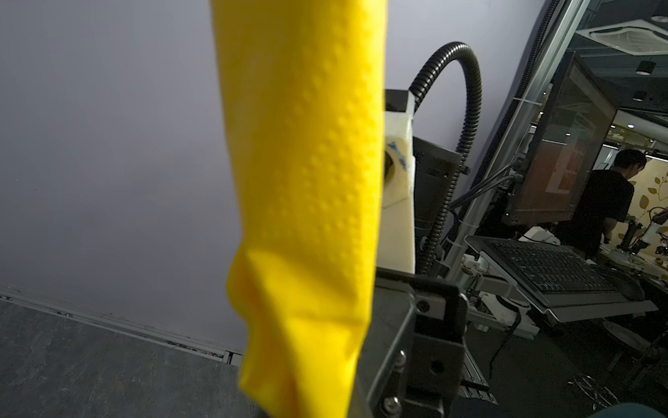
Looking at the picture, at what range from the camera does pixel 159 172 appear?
60.4cm

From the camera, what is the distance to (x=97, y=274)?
66.5 centimetres

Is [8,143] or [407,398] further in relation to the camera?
[8,143]

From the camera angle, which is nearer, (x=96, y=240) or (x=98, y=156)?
(x=98, y=156)

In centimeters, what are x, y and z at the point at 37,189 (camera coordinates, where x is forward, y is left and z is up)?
(59.8, 58.3, 3.6)

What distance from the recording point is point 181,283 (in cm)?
68.6

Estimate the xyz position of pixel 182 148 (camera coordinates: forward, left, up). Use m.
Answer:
(0.593, 0.285, 0.107)

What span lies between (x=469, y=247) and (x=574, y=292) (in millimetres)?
181

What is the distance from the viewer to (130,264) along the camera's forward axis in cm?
66.3

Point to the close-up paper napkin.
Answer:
(302, 152)

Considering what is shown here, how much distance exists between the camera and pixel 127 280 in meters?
0.674

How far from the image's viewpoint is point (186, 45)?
53.5 cm

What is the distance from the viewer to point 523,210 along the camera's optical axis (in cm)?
53.0

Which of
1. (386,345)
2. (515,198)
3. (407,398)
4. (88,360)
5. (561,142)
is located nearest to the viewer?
(386,345)

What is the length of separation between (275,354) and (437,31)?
62.2cm

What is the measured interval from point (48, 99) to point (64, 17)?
13.8cm

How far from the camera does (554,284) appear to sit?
63.6 centimetres

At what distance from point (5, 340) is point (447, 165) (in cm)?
76.4
